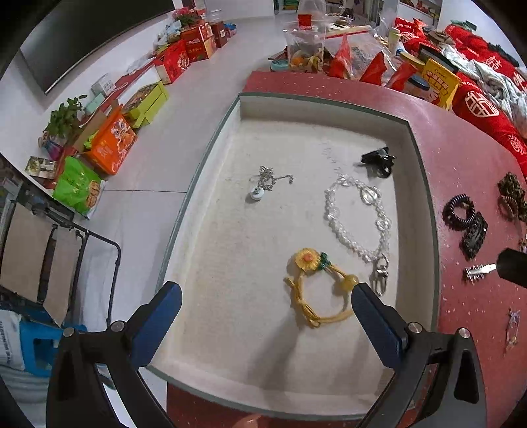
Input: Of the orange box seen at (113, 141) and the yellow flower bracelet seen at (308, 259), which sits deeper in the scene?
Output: Between the yellow flower bracelet seen at (308, 259) and the orange box seen at (113, 141), the one that lies farther from the camera is the orange box.
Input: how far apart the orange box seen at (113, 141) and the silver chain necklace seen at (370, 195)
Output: Measured point to point, the orange box seen at (113, 141) and the silver chain necklace seen at (370, 195) are 135.1 cm apart.
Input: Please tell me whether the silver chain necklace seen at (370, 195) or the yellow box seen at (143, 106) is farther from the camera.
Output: Checking the silver chain necklace seen at (370, 195) against the yellow box seen at (143, 106), the farther from the camera turns out to be the yellow box.
